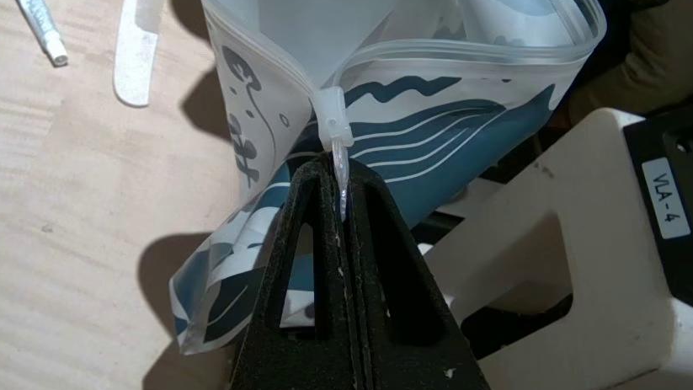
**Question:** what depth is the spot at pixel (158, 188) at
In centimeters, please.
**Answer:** About 31.0 centimeters from the camera.

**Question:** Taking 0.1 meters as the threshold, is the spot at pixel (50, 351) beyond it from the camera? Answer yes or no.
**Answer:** yes

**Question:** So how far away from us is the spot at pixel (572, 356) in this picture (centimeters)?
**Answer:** Close to 27.7 centimeters.

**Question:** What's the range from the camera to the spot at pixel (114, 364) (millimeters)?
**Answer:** About 253 millimeters.

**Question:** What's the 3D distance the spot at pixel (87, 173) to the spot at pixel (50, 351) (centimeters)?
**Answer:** Close to 10.0 centimeters.

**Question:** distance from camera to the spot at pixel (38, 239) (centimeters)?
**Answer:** Close to 26.6 centimeters.

